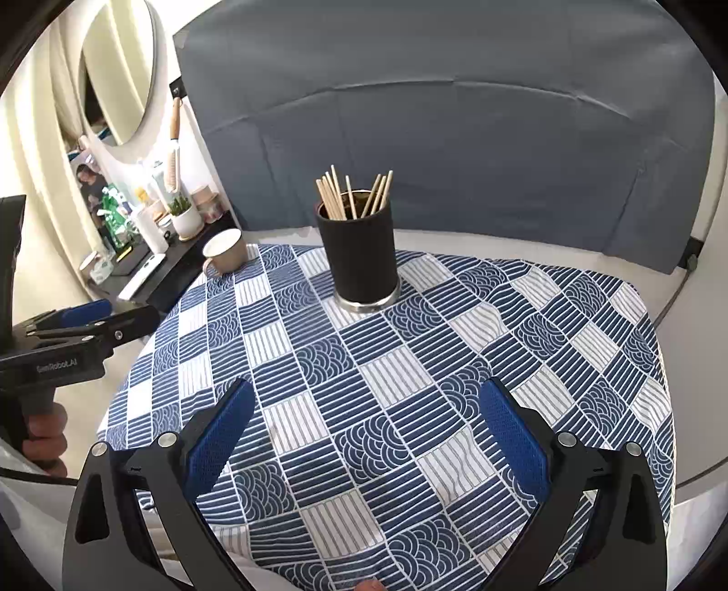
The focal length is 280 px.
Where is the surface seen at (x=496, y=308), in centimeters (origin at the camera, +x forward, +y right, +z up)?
(40.6, 21.0, -1.0)

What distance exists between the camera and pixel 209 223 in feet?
2.14

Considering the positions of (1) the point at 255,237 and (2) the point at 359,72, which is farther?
(1) the point at 255,237

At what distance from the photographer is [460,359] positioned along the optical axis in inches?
14.19

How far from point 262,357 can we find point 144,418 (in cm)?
26.5

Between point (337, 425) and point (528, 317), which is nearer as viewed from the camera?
point (337, 425)

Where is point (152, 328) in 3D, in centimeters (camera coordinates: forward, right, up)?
(14.3, -13.6, -1.7)

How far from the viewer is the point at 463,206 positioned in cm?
49.0

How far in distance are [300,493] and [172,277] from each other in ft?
1.79

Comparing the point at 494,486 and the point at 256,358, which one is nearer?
the point at 494,486

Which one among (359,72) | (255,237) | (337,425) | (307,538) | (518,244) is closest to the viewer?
(307,538)

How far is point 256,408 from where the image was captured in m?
0.35

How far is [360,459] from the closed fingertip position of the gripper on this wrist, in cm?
21.6

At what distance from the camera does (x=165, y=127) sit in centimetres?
50.3

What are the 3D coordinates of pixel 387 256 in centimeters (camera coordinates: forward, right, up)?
(40.0, 3.5, 6.6)

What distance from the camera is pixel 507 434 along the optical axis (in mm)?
85

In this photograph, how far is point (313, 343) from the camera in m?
0.42

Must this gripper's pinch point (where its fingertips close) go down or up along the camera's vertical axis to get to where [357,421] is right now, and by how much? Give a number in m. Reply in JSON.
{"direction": "down", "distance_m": 0.111}

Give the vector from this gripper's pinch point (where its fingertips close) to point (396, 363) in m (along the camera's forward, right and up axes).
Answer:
(0.244, 0.045, -0.047)

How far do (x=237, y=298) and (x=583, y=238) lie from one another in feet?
2.35

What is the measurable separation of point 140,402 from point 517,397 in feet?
2.02

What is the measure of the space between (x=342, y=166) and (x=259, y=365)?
39.7 centimetres

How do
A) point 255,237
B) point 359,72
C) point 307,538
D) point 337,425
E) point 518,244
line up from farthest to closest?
1. point 255,237
2. point 518,244
3. point 359,72
4. point 337,425
5. point 307,538

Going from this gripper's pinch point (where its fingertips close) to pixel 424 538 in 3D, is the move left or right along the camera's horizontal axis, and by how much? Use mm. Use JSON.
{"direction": "right", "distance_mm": 63}

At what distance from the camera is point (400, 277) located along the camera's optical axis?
0.49m

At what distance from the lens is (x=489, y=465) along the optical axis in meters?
0.25

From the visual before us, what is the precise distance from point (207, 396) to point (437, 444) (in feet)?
1.12
